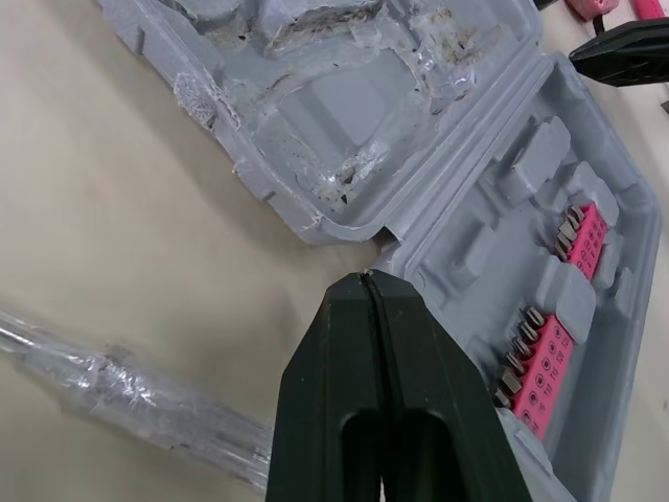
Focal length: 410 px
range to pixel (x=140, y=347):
0.103 meters
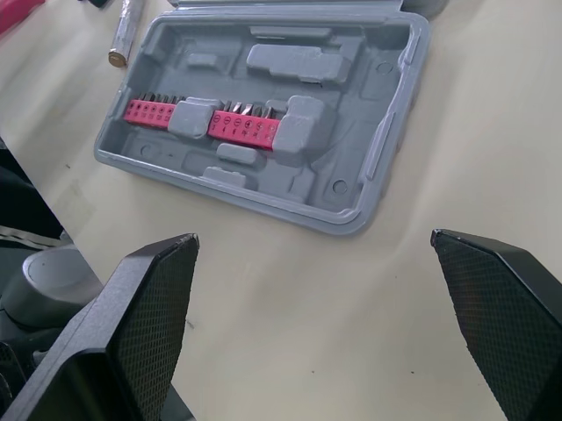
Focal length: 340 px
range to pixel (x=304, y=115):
0.187 meters
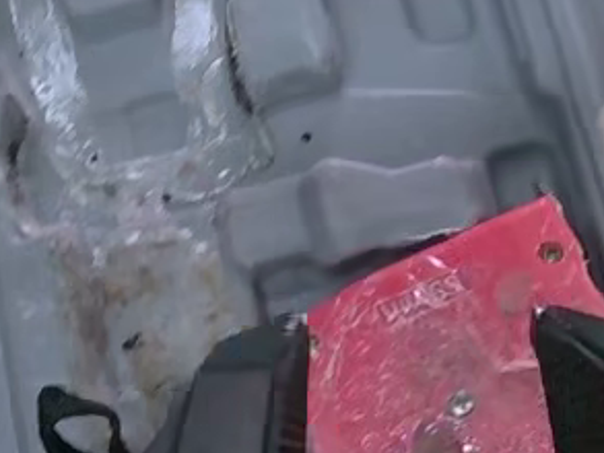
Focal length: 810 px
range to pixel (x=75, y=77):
0.179 meters
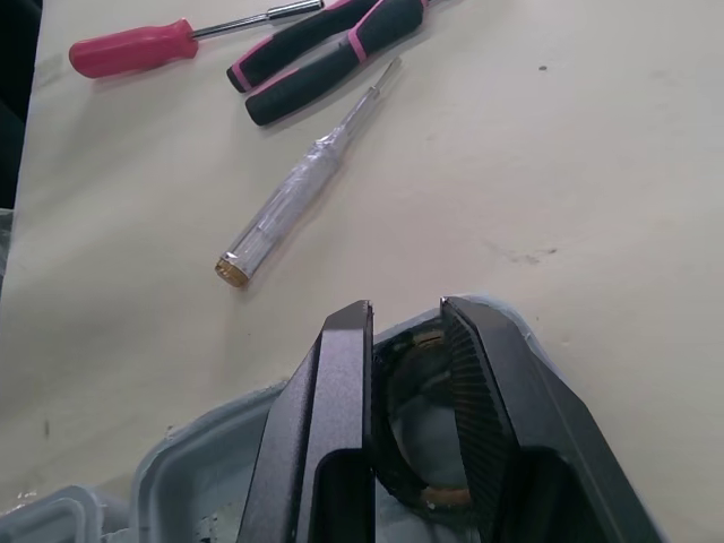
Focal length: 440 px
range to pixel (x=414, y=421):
0.120 meters
